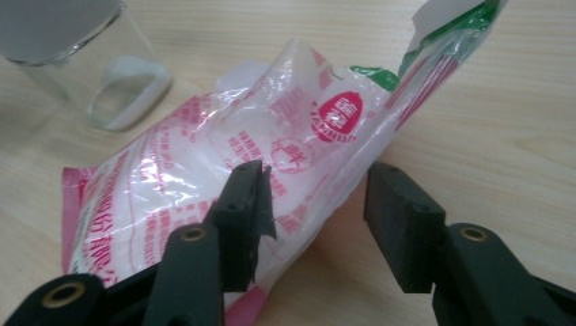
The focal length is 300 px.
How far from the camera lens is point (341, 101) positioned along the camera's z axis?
11.9 cm

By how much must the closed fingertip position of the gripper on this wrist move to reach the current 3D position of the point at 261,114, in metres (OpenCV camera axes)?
(-0.020, -0.028, 0.017)

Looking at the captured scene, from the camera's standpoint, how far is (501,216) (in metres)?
0.135

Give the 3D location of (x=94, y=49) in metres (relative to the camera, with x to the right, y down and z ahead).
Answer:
(-0.125, -0.074, 0.190)

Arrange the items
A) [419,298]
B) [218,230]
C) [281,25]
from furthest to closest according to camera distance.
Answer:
[281,25] > [419,298] > [218,230]

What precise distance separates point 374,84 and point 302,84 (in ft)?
0.100

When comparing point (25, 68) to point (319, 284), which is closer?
point (319, 284)

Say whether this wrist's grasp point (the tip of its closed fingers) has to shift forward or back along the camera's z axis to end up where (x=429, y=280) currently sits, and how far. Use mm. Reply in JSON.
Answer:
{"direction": "back", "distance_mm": 41}

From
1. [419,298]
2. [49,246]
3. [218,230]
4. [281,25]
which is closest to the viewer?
[218,230]

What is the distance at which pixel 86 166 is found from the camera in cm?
21.4

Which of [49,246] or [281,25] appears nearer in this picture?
[49,246]

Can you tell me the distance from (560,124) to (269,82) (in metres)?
0.154

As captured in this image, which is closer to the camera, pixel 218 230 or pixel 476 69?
pixel 218 230

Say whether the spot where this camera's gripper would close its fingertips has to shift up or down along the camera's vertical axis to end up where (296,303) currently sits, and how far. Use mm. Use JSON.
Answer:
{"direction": "down", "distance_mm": 57}

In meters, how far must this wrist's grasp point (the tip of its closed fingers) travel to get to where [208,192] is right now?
0.039

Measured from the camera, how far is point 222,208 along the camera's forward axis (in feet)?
0.235

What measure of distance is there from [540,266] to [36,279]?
0.253m

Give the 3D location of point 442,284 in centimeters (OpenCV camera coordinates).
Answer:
(3.5, 2.8, 6.7)

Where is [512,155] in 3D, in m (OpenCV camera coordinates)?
(0.116, -0.004, 0.151)

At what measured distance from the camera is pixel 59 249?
0.176 meters

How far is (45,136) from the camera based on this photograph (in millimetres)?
248

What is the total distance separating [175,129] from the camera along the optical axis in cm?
14.3

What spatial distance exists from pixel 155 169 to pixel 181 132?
27mm

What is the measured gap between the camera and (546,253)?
0.403 ft

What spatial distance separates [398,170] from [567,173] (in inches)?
4.35

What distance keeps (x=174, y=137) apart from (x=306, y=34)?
166 millimetres

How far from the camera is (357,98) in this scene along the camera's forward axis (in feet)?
0.382
